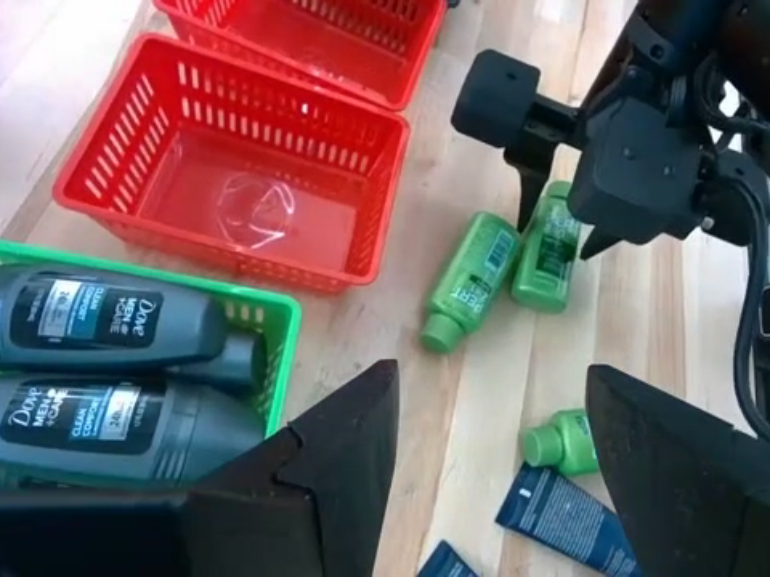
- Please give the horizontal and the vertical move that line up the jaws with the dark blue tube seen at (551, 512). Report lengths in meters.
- Shift it 0.05 m right and 0.16 m down.
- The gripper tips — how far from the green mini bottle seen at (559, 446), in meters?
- 0.21 m from the fingertips.
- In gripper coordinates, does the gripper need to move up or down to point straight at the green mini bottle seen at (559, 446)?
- Shift down.
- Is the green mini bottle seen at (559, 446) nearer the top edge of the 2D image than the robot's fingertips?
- No.
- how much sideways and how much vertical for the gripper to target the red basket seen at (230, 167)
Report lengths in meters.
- Move 0.15 m left and 0.02 m up.
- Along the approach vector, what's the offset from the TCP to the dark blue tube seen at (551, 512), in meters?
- 0.14 m from the fingertips.
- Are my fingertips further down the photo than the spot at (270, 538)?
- No.
